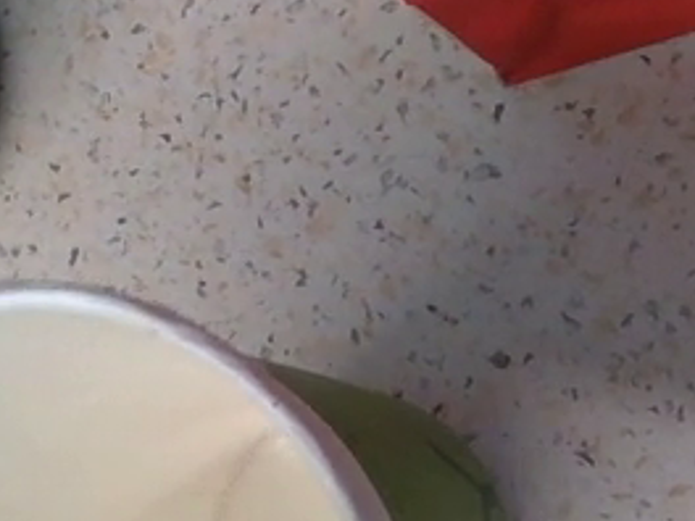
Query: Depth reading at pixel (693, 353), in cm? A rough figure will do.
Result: around 18 cm
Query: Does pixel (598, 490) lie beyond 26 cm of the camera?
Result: no
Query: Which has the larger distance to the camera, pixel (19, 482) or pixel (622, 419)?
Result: pixel (622, 419)
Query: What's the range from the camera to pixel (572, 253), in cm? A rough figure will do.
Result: around 19 cm
